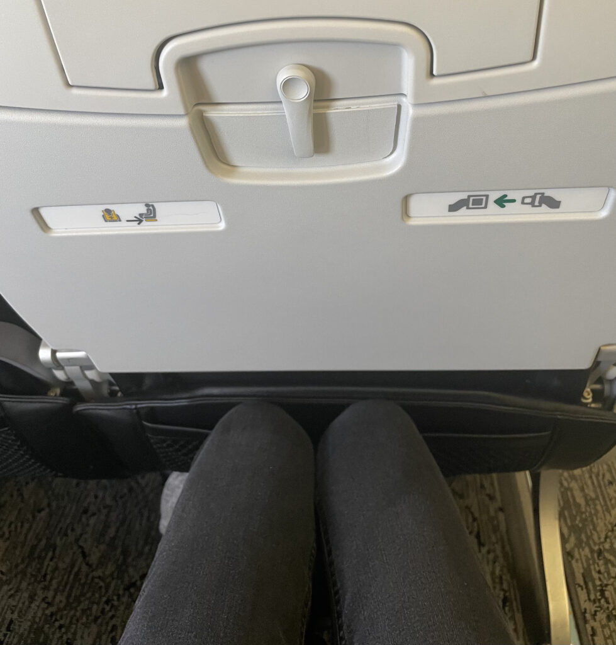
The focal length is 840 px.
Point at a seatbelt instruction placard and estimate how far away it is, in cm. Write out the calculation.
Pixel: (505, 203)
Edges: (406, 207), (606, 197)
Apparent span = √((606 - 406)² + (207 - 197)²) = 200 px
Actual span ≈ 12.3 cm
Depth = focal length × actual span / apparent span = 840 × 12.3 / 200 = 51.7 cm
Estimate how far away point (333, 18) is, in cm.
44.8
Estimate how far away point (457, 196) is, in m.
0.52
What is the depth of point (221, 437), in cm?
68.2
